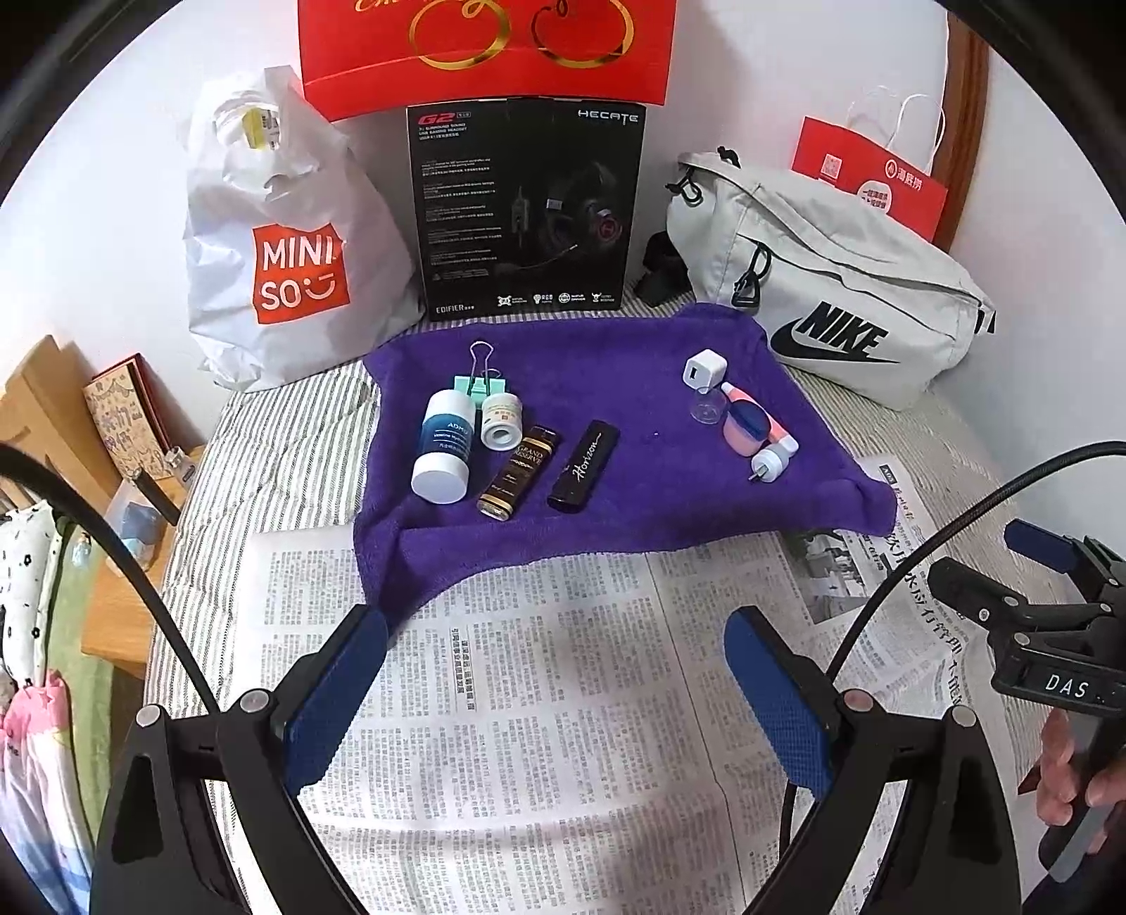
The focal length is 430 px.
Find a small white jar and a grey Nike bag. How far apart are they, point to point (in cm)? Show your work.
Small white jar: pixel (502, 420), depth ≈ 28.8 cm
Grey Nike bag: pixel (837, 281), depth ≈ 31.8 cm
Difference across the image ≈ 34.6 cm
Depth difference = 31.8 − 28.8 = 3.0 cm
Straight-line distance = √(difference across the image² + depth difference²) = √(34.6² + 3.0²) = 34.7 cm
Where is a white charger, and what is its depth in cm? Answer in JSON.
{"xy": [706, 370], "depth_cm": 34.0}
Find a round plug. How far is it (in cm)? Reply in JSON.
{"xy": [768, 466], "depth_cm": 28.5}
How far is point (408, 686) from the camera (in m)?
0.208
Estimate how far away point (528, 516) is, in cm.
27.5
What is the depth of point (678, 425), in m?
0.330
